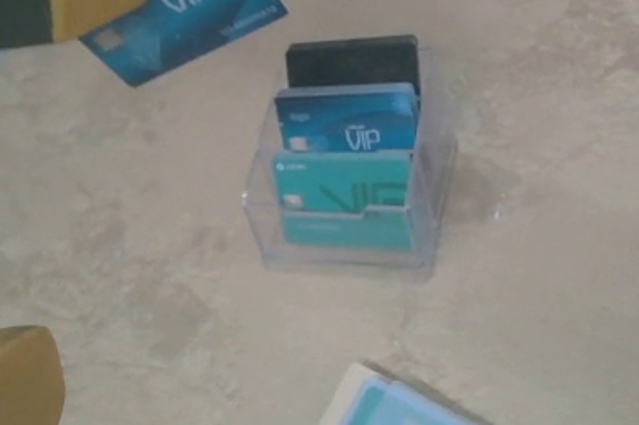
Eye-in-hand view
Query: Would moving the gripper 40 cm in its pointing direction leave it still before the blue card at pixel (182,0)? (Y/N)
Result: N.
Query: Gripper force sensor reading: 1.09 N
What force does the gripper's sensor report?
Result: The gripper's force sensor reports 1.09 N.
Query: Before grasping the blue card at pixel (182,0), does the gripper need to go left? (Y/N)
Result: Y.
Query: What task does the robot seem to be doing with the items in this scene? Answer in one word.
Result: Sorting
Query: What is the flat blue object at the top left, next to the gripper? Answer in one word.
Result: Card
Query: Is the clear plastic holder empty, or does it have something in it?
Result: The clear plastic holder has cards in it.
